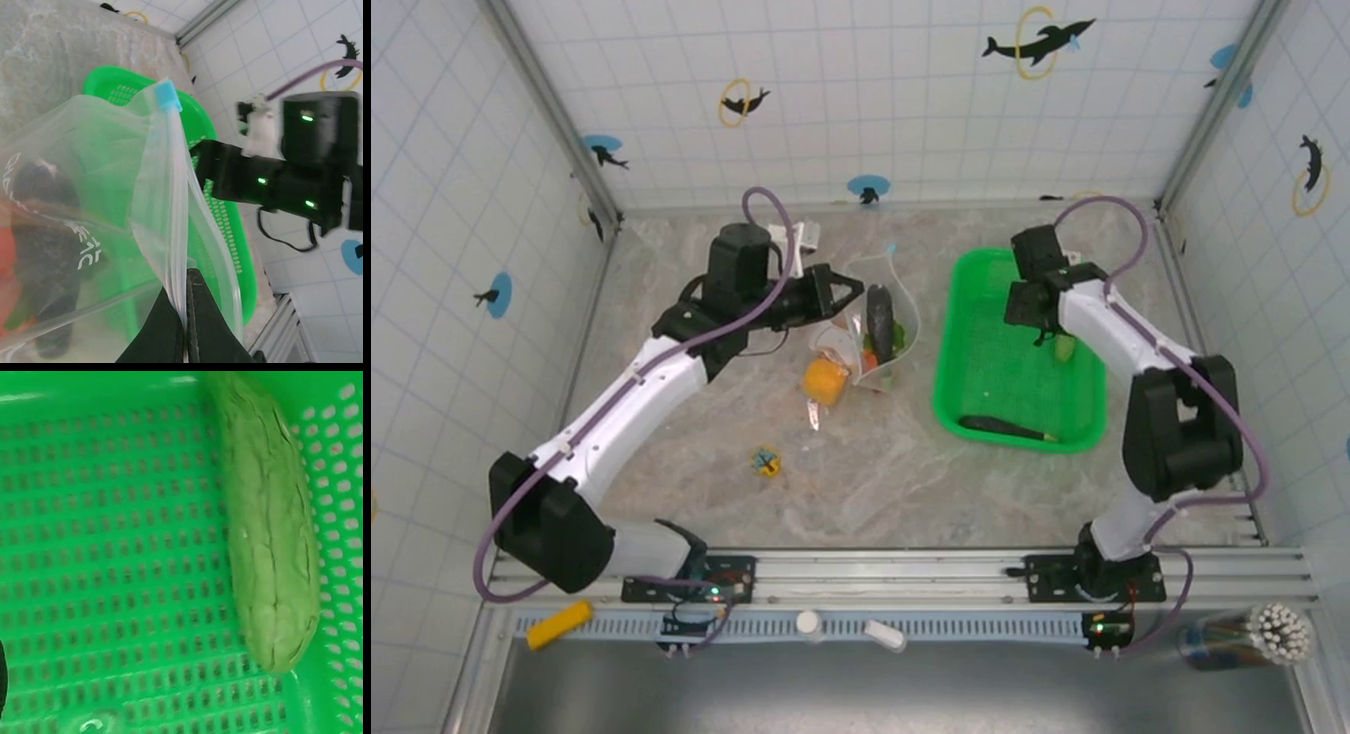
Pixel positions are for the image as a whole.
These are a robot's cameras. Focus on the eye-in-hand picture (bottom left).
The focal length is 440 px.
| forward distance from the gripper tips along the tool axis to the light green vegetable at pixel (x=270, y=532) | 82 mm |
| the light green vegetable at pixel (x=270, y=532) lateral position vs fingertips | 33 mm right |
